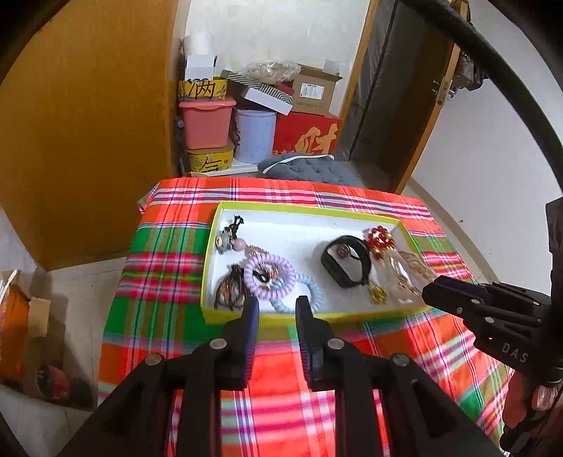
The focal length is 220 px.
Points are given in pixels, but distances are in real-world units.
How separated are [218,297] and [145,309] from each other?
8.0cm

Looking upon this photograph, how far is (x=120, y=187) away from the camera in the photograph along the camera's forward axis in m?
0.53

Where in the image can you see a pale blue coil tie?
[304,293]

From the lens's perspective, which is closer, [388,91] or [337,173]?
[337,173]

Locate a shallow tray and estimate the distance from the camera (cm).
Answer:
[309,211], 29.1 cm

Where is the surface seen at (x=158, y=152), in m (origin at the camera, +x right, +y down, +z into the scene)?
(-0.353, -0.273, 0.518)

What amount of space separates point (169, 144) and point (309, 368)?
656mm

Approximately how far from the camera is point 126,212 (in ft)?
1.98

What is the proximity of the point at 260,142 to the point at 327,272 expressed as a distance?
0.83m

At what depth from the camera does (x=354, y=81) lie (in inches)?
38.69

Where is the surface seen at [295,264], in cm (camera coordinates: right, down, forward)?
(1.9, 2.3, 25.6)

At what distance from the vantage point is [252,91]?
0.71m

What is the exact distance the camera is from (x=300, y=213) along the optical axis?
11.51 inches

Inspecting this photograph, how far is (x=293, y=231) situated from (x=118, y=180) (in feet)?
1.94

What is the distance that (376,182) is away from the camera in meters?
1.67

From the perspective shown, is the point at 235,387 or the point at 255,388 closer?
the point at 235,387

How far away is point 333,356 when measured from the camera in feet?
0.23

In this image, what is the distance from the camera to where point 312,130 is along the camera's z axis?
1.03m

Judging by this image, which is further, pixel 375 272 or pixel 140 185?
pixel 140 185
